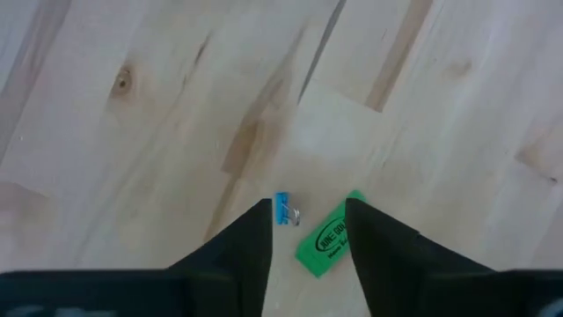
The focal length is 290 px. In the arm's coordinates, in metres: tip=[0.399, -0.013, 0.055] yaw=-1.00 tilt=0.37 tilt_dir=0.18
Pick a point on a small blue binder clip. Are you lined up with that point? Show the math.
Small blue binder clip: pixel (286, 212)
Where the gripper would land: (292, 195)
Error right in the picture ≈ -0.004 m
Error up in the picture ≈ -0.009 m
Picture right, in the arm's axes = (cos(yaw), sin(yaw)) = (cos(-1.00), sin(-1.00)) = (0.540, -0.841)
Picture up, in the arm's axes = (-sin(yaw), cos(yaw)) = (0.841, 0.540)
Move = error right * picture right + error up * picture up = -0.004 * (0.540, -0.841) + (-0.009) * (0.841, 0.540) = (-0.010, -0.001) m
Target = tip + move = (0.399, -0.013) + (-0.010, -0.001) = (0.389, -0.014) m
Length of the move = sqrt((-0.010)^2 + (-0.001)^2) = 0.010 m
Lined up (within 0.02 m)? 0.010 < 0.02, so yes
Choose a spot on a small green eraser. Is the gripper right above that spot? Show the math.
Small green eraser: pixel (321, 249)
Where the gripper would land: (292, 195)
Error right in the picture ≈ 0.015 m
Error up in the picture ≈ -0.030 m
Picture right, in the arm's axes = (cos(yaw), sin(yaw)) = (cos(-1.00), sin(-1.00)) = (0.540, -0.841)
Picture up, in the arm's axes = (-sin(yaw), cos(yaw)) = (0.841, 0.540)
Move = error right * picture right + error up * picture up = 0.015 * (0.540, -0.841) + (-0.030) * (0.841, 0.540) = (-0.017, -0.029) m
Target = tip + move = (0.399, -0.013) + (-0.017, -0.029) = (0.382, -0.042) m
Length of the move = sqrt((-0.017)^2 + (-0.029)^2) = 0.034 m
Lined up (within 0.02 m)? 0.034 >= 0.02, so no
